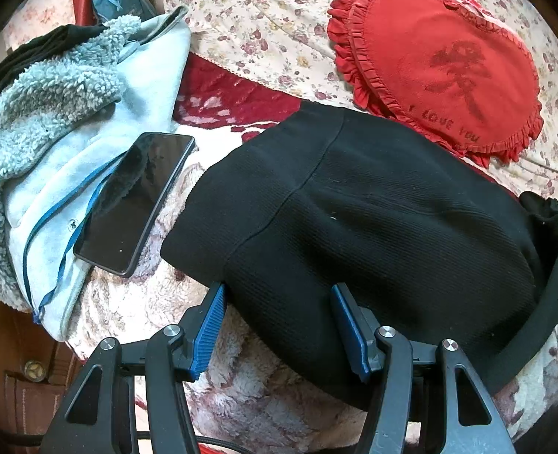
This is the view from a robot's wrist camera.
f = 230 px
3D dist the point at <366, 242> to the point at <293, 62>: 16.1 inches.
3D dist the point at <302, 385> to the point at <290, 215>: 4.1 inches.
3D dist the point at <277, 323> to the point at <108, 123>: 10.8 inches.
depth at the point at <355, 206>: 5.7 inches.
depth to the point at <293, 62>: 14.3 inches.
